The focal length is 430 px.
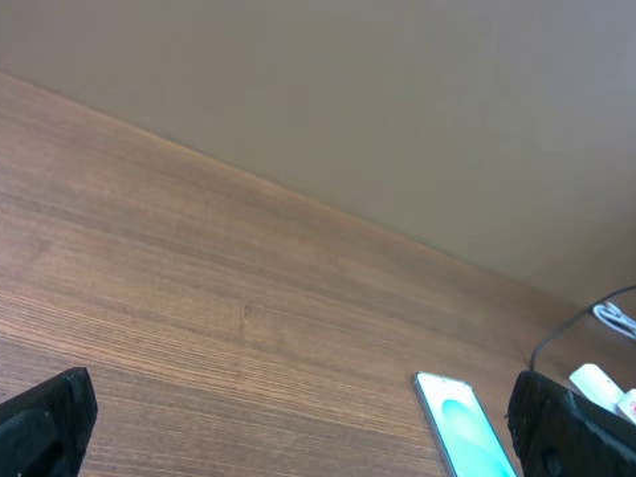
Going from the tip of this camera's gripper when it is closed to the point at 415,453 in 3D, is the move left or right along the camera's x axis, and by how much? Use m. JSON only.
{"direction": "right", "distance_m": 0.079}

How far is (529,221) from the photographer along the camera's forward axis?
0.719 m

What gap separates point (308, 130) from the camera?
23.54 inches

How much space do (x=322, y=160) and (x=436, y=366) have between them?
324mm

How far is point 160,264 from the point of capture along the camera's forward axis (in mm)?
371

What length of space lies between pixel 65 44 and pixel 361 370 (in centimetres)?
51.1

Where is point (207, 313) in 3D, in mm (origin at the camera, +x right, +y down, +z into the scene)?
(-91, 62, 352)

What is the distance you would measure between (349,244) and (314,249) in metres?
0.072

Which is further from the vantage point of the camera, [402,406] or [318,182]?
[318,182]

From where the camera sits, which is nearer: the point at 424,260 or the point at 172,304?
the point at 172,304

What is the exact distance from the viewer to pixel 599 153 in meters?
0.660

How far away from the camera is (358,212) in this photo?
2.223ft

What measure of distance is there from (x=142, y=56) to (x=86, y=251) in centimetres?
30.2

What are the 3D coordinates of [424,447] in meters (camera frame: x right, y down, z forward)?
(0.086, 0.168, 0.345)

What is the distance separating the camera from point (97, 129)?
514 mm

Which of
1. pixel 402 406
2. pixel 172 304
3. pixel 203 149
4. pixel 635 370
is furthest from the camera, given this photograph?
pixel 635 370

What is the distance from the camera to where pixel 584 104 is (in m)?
0.615

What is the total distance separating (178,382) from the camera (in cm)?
28.6

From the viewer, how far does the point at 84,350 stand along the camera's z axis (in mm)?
271

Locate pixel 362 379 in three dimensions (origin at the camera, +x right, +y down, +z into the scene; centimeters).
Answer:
(3.9, 12.3, 37.6)

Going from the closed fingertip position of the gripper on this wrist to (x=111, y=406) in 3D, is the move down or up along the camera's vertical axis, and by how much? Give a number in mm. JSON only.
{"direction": "down", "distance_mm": 66}

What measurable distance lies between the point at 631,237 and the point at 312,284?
631mm

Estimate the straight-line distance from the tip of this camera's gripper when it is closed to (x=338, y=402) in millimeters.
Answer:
264

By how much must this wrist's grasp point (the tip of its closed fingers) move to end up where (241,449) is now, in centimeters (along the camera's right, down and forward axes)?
(-4.5, 10.0, 17.4)

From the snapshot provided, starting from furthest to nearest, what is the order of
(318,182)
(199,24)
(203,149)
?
(318,182), (203,149), (199,24)

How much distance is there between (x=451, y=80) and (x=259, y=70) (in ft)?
0.841

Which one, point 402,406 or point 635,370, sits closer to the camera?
point 402,406
